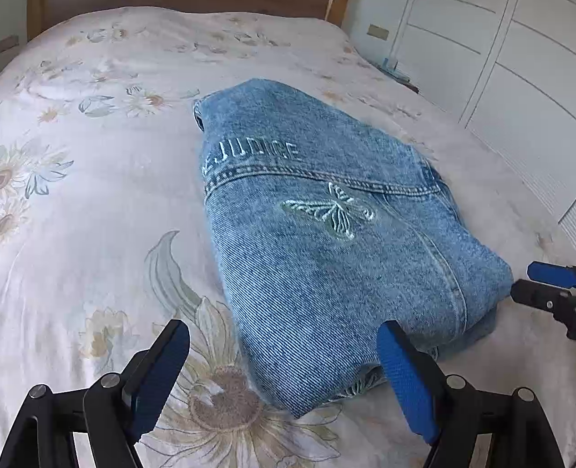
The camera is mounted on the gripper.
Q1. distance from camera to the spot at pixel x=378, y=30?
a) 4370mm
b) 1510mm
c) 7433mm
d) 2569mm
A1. b)

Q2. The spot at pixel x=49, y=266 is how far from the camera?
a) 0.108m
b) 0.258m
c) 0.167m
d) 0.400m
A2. c)

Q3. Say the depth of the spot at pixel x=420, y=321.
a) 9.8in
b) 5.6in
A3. b)

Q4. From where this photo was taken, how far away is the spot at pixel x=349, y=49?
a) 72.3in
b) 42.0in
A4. b)

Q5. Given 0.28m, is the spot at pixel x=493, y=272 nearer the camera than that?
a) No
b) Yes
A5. b)

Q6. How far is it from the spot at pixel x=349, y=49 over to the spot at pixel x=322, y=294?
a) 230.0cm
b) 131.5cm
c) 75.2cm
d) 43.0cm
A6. b)

